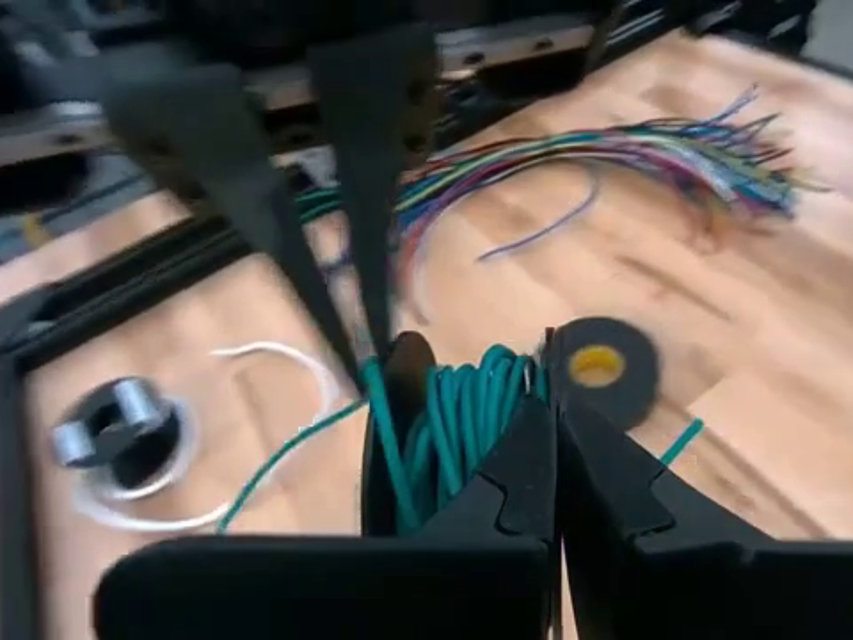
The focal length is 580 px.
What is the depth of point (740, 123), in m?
0.510
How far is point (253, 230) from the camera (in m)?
0.128
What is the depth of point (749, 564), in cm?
3.8
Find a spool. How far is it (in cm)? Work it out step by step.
Pixel: (601, 352)
Opposite edges: (549, 340), (656, 392)
Size in the image = sqrt((656 - 549)^2 + (392 - 340)^2) = 119 px
Physical size ≈ 7.3 cm
Depth = focal length * physical size / size in the image = 580 * 7.3 / 119 = 35.6 cm
